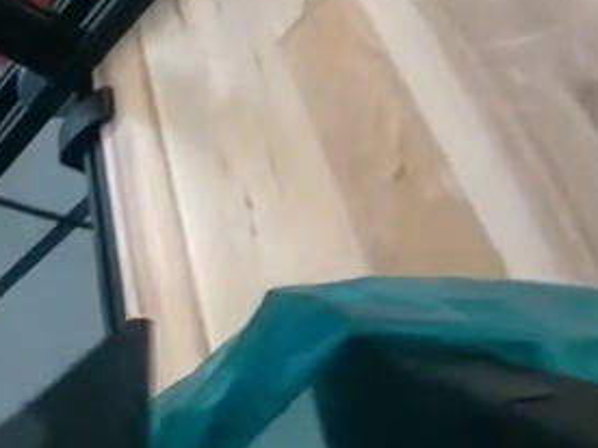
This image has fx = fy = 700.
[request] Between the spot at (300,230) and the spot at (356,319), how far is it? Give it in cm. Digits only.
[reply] 20.3
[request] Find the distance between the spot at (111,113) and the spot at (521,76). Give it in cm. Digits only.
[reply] 26.3
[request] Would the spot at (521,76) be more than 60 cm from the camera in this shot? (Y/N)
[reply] N
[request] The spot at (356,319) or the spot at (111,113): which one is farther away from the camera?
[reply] spot at (111,113)
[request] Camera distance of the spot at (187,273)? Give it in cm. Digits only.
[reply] 34.2
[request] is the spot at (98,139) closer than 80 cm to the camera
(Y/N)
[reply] Y
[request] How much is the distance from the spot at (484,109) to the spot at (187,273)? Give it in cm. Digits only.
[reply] 15.6
